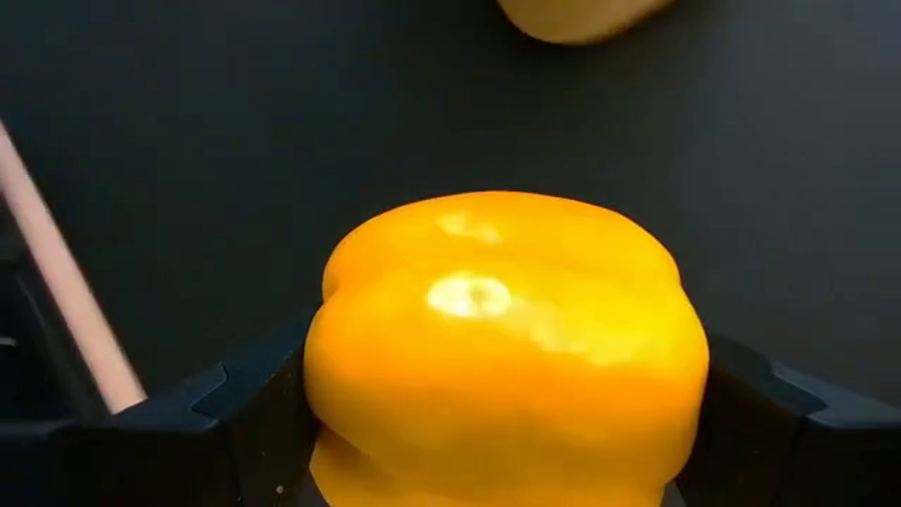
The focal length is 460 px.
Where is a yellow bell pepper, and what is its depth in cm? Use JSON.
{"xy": [504, 364], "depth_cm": 6.8}
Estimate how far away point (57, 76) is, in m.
0.25
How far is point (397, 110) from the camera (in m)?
0.22
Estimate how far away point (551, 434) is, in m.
0.07
